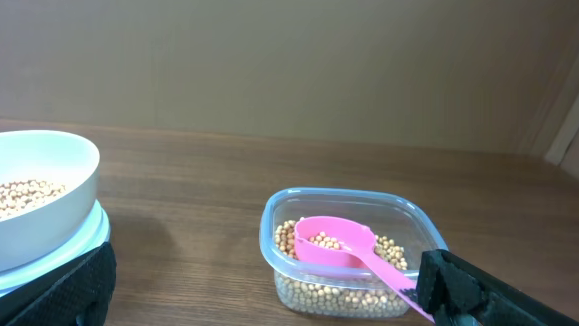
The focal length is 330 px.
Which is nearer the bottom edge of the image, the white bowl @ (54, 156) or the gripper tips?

The gripper tips

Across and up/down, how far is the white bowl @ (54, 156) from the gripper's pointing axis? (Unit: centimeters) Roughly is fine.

Left 24 centimeters, then down 9 centimeters

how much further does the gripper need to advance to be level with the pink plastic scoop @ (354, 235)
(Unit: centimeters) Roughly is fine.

About 18 centimeters

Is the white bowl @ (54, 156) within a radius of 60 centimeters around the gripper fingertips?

Yes

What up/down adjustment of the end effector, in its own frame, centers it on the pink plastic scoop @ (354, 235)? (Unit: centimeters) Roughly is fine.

Down 14 centimeters

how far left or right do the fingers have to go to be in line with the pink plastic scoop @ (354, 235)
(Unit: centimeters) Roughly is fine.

Right 8 centimeters

